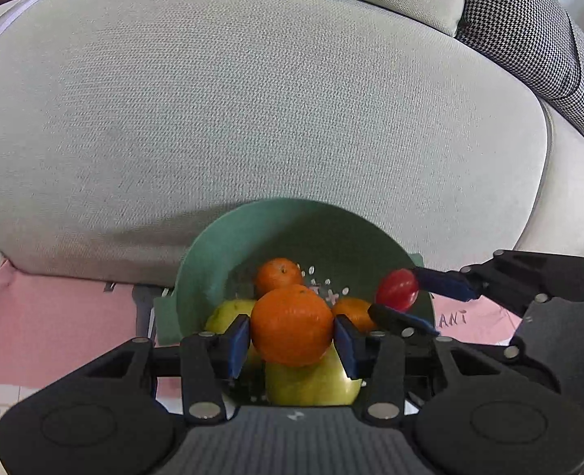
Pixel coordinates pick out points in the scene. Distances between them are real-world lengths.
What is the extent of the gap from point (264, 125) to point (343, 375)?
0.197 meters

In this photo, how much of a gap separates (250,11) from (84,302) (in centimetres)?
31.2

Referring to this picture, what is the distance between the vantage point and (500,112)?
295 millimetres

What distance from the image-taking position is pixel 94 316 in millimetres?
240

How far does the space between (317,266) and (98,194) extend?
22.4 centimetres

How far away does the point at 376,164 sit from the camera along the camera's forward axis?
0.914ft

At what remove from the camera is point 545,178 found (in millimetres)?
367

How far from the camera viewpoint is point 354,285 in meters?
0.295

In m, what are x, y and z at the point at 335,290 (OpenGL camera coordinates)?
(0.044, -0.053, -0.302)

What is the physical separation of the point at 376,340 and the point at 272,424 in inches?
2.27

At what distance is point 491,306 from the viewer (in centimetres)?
35.2

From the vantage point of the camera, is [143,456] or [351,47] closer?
[143,456]

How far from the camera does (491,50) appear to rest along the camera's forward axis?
30.2 cm

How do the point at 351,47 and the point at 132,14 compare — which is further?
the point at 351,47

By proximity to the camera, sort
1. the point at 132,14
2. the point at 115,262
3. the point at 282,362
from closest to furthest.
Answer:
the point at 282,362 → the point at 132,14 → the point at 115,262

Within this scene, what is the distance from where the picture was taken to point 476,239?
37.3 centimetres

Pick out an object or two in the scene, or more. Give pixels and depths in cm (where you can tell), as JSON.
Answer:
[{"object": "orange", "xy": [292, 324], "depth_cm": 13.2}, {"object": "houndstooth cushion", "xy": [538, 46]}, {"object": "grey sofa cushion", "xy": [253, 120], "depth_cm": 23.5}, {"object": "small red tomato", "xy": [398, 289], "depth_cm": 19.1}, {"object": "green bowl", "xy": [228, 238], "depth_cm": 25.5}]

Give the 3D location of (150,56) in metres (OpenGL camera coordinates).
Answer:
(-0.113, 0.146, -0.193)
